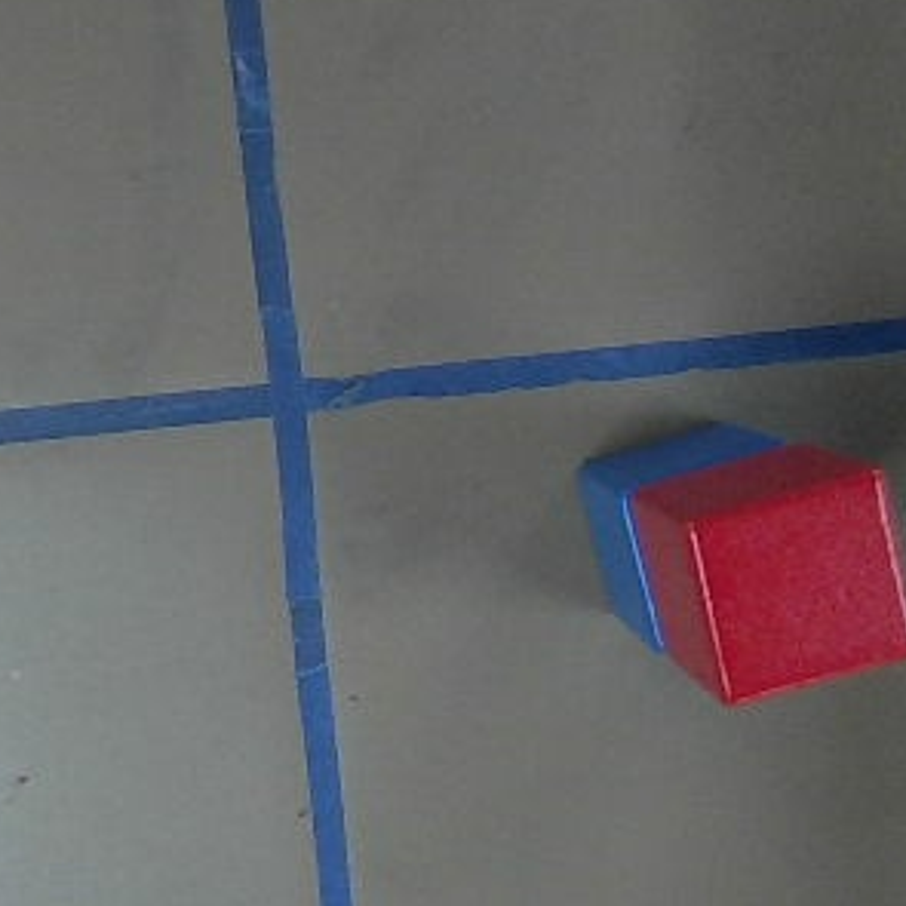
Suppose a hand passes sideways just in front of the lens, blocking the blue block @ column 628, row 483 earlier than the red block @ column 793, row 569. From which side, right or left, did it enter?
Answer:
left
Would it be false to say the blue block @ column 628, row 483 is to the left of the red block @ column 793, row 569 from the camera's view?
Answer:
no
